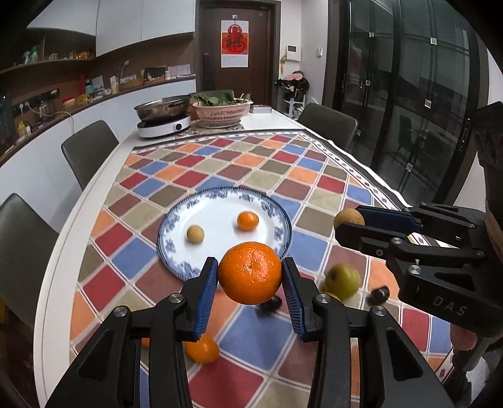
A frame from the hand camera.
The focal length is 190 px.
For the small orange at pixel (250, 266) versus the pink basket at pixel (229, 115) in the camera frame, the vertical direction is down.
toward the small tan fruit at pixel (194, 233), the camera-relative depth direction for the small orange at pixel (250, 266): farther
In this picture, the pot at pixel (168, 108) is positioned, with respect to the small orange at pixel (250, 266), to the left.
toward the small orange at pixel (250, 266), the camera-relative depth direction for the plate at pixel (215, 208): closer
